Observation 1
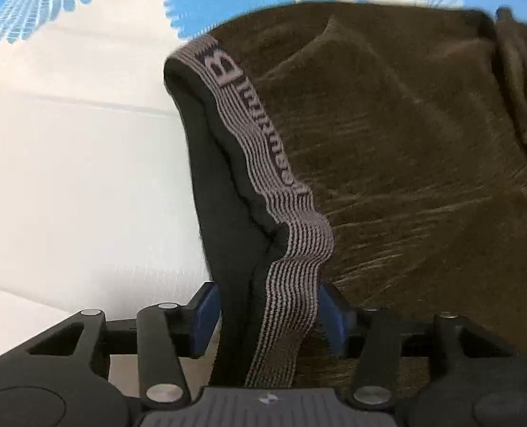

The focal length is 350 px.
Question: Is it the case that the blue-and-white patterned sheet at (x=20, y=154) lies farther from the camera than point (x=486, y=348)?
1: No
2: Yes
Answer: 2: Yes

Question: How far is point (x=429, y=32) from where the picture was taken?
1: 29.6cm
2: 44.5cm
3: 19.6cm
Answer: 1: 29.6cm

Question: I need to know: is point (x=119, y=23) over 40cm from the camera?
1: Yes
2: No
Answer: 2: No

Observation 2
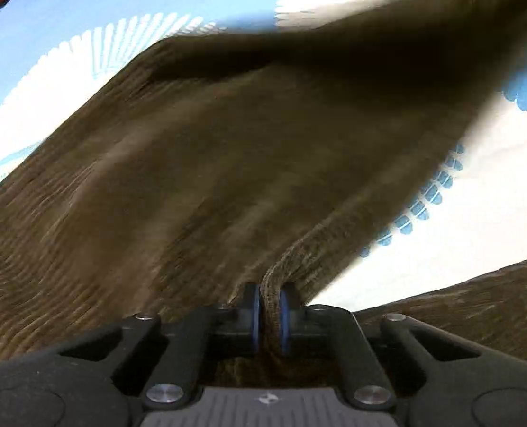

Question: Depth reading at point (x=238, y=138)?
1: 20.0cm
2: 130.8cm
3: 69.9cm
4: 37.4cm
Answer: 1: 20.0cm

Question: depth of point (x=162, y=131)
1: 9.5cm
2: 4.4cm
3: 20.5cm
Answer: 3: 20.5cm

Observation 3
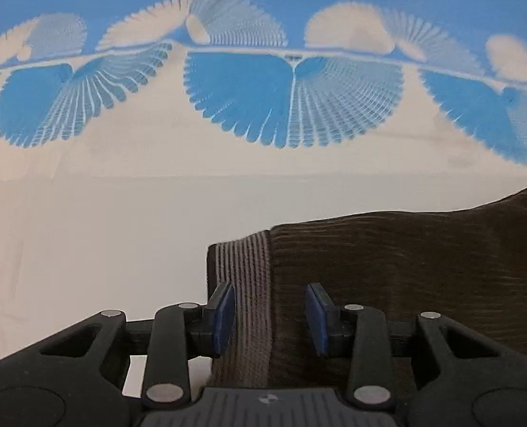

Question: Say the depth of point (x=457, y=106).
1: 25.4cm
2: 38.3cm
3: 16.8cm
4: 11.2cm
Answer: 2: 38.3cm

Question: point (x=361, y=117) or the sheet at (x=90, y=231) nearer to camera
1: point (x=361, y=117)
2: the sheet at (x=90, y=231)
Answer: 2: the sheet at (x=90, y=231)

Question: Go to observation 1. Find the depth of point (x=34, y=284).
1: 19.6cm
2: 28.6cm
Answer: 1: 19.6cm

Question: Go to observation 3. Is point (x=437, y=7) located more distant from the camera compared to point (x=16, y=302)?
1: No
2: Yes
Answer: 2: Yes

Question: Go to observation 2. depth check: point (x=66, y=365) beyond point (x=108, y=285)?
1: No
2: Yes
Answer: 1: No

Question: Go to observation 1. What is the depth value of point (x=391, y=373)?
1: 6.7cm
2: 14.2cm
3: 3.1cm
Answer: 1: 6.7cm

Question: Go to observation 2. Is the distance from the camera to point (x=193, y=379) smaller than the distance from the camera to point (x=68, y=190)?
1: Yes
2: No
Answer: 1: Yes

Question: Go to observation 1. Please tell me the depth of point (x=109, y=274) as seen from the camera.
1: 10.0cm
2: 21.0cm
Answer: 2: 21.0cm

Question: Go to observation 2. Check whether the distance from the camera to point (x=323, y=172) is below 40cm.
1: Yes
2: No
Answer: 1: Yes

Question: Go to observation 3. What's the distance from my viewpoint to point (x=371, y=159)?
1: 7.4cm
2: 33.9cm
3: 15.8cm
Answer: 2: 33.9cm

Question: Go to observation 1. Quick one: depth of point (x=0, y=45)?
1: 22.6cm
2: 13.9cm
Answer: 1: 22.6cm

